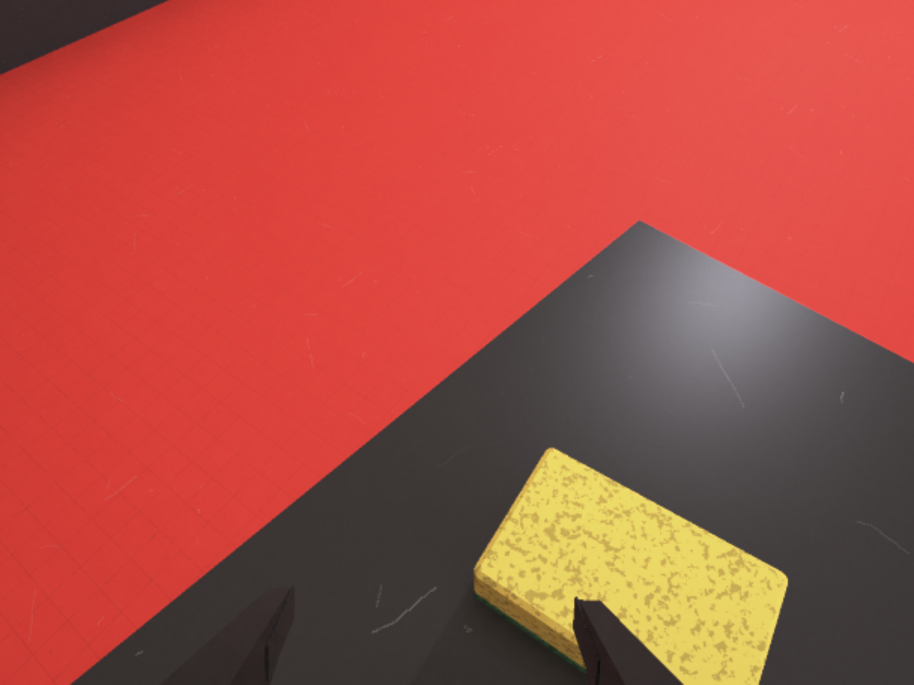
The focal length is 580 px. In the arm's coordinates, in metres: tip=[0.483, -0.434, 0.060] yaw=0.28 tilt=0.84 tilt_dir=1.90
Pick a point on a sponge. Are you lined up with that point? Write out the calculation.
Sponge: at (632, 571)
Spot straight below the gripper: (448, 683)
Offset right in the picture ≈ 0.065 m
Offset up in the picture ≈ 0.031 m
Picture right, in the arm's axes = (cos(yaw), sin(yaw)) = (cos(0.28), sin(0.28)) = (0.961, 0.276)
Picture up, in the arm's axes = (-sin(yaw), cos(yaw)) = (-0.276, 0.961)
Move = offset right × picture right + offset up × picture up = 0.065 × (0.961, 0.276) + 0.031 × (-0.276, 0.961) = (0.054, 0.048) m
Target = tip + move = (0.483, -0.434) + (0.054, 0.048) = (0.537, -0.386) m
Distance to move = √(0.054² + 0.048²) = 0.072 m
Lined up (within 0.02 m)? 0.072 ≥ 0.02, so no
